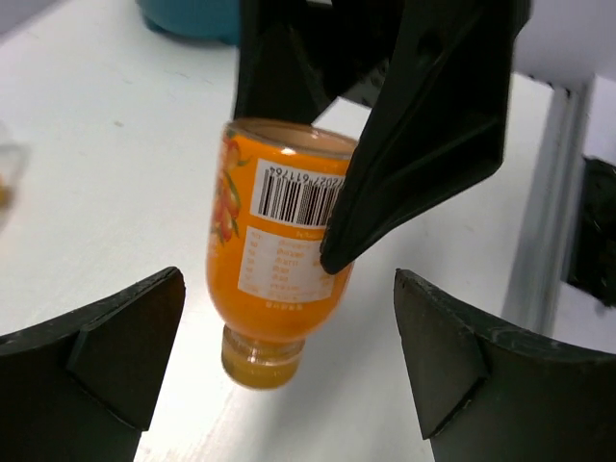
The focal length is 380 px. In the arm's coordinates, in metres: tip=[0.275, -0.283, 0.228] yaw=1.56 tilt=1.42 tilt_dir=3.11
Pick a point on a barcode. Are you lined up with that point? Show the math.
Barcode: pixel (295, 197)
Going straight down, the gripper lands at: (287, 277)
Error right in the image ≈ 0.001 m
Error up in the image ≈ 0.015 m
Image right, in the arm's axes = (cos(yaw), sin(yaw)) = (cos(1.56), sin(1.56)) = (0.011, 1.000)
Image up, in the arm's axes = (-sin(yaw), cos(yaw)) = (-1.000, 0.011)
Move = error right × image right + error up × image up = 0.001 × (0.011, 1.000) + 0.015 × (-1.000, 0.011) = (-0.015, 0.001) m
Target = tip + move = (0.275, -0.283) + (-0.015, 0.001) = (0.260, -0.282) m
Length of the move = √((-0.015)² + 0.001²) = 0.015 m
Lined up (within 0.02 m)? 0.015 < 0.02, so yes
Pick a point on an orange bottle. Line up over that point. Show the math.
Orange bottle: pixel (281, 168)
Going straight down, the gripper lands at: (287, 277)
Error right in the image ≈ -0.005 m
Error up in the image ≈ 0.021 m
Image right, in the arm's axes = (cos(yaw), sin(yaw)) = (cos(1.56), sin(1.56)) = (0.011, 1.000)
Image up, in the arm's axes = (-sin(yaw), cos(yaw)) = (-1.000, 0.011)
Move = error right × image right + error up × image up = -0.005 × (0.011, 1.000) + 0.021 × (-1.000, 0.011) = (-0.021, -0.005) m
Target = tip + move = (0.275, -0.283) + (-0.021, -0.005) = (0.254, -0.288) m
Length of the move = √((-0.021)² + (-0.005)²) = 0.022 m
Lined up to begin with (within 0.02 m)? 0.022 ≥ 0.02, so no
